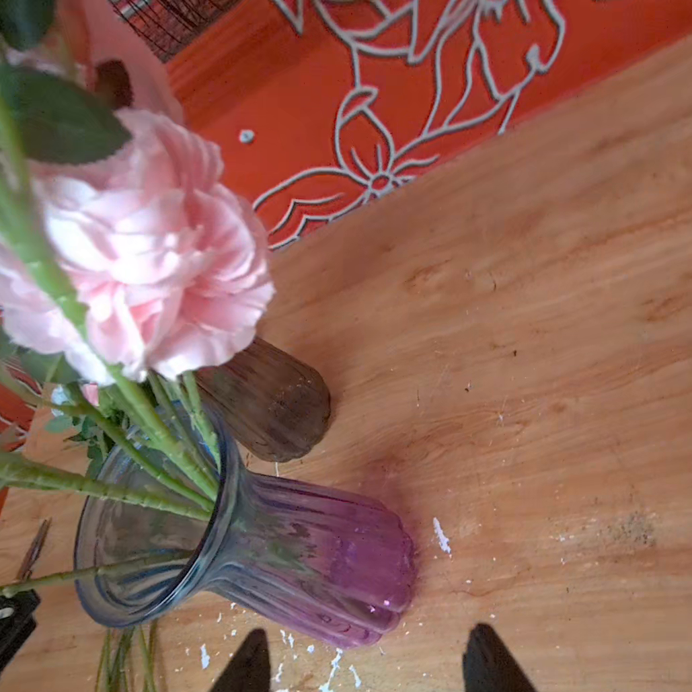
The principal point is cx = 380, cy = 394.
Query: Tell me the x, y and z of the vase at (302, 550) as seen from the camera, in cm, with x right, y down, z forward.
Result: -3.9, 8.6, 26.0
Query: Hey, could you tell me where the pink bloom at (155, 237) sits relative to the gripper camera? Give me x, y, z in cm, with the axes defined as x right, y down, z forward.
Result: -5.3, -3.5, 11.2
